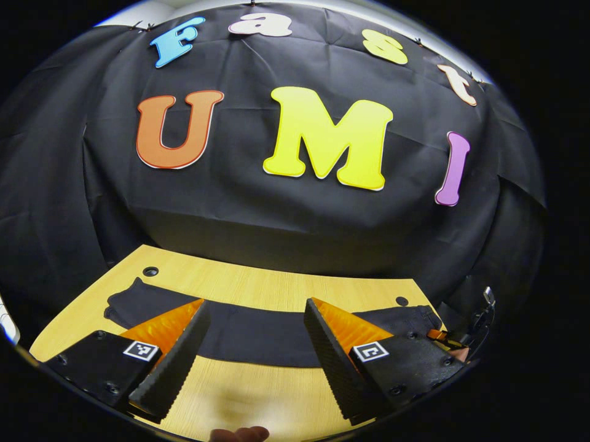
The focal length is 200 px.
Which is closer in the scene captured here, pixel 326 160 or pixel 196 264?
pixel 326 160

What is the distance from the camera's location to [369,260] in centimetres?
61.1

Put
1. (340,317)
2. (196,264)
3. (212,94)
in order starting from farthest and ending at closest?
(196,264) → (212,94) → (340,317)

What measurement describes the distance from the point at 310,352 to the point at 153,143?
757mm

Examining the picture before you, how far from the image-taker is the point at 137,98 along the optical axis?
1.237 ft

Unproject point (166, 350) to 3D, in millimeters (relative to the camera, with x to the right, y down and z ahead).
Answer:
(-59, 72, 59)

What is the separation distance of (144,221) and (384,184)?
0.779 meters

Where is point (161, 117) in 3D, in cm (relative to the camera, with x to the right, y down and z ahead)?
(-39.0, -37.4, 42.2)

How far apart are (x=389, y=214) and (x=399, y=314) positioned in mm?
343

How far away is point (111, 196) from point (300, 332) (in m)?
0.791

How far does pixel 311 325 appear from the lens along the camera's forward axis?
0.393 feet

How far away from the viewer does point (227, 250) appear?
1.945 feet

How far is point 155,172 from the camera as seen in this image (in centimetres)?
47.7

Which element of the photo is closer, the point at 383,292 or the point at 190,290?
the point at 190,290

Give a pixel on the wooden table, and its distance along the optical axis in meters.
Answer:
(252,287), 0.526 meters

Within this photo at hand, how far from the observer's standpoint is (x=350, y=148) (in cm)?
47.5

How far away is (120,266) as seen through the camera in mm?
436

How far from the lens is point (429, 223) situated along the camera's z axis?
56.9 centimetres
